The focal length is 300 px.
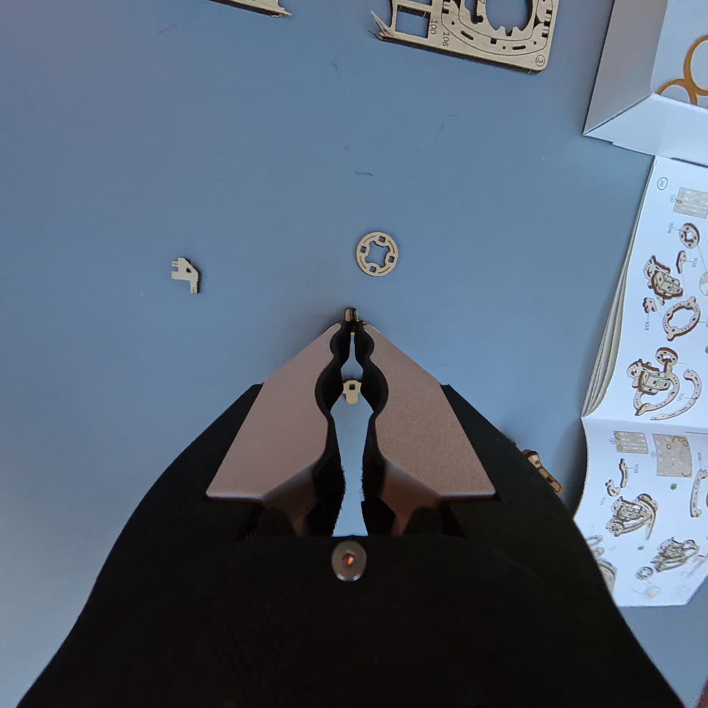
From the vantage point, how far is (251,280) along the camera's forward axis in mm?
150

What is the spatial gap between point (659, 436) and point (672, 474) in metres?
0.03

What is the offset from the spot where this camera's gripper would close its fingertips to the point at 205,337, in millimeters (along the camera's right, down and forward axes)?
(-75, 5, 0)

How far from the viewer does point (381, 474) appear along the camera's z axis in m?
0.07

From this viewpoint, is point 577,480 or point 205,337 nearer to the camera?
point 205,337

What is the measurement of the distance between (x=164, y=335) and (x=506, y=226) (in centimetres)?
18.9

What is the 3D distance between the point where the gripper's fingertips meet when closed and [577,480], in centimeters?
18.9

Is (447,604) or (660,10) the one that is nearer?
(447,604)

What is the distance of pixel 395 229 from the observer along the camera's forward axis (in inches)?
6.11

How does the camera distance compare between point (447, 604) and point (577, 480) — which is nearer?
point (447, 604)

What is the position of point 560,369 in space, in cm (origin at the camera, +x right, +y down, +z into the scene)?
(12.8, 0.9, 18.4)

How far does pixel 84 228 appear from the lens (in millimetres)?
137

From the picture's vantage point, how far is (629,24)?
5.37 inches

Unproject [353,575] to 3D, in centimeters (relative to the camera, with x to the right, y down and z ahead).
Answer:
(0.0, 3.7, 4.9)

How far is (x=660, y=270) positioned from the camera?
176 mm

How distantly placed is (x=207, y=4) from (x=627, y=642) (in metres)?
0.23

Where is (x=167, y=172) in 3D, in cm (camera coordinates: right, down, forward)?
(-8.6, -8.3, 13.6)

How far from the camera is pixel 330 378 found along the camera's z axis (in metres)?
0.10

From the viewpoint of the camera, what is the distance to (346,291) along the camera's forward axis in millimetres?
158

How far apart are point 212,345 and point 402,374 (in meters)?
0.10

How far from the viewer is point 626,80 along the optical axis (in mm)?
135

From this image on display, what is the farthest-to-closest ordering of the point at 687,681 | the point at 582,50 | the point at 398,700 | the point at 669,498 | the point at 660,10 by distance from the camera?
the point at 687,681 → the point at 669,498 → the point at 582,50 → the point at 660,10 → the point at 398,700

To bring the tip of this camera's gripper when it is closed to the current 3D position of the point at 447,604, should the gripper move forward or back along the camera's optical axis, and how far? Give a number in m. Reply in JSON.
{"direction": "back", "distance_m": 0.108}

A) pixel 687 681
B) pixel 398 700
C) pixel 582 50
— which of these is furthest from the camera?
pixel 687 681

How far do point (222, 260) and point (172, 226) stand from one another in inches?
1.03

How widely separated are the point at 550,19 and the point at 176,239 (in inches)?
8.15

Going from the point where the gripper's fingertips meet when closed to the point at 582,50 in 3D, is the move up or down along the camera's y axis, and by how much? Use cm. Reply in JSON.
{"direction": "up", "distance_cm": 14.0}
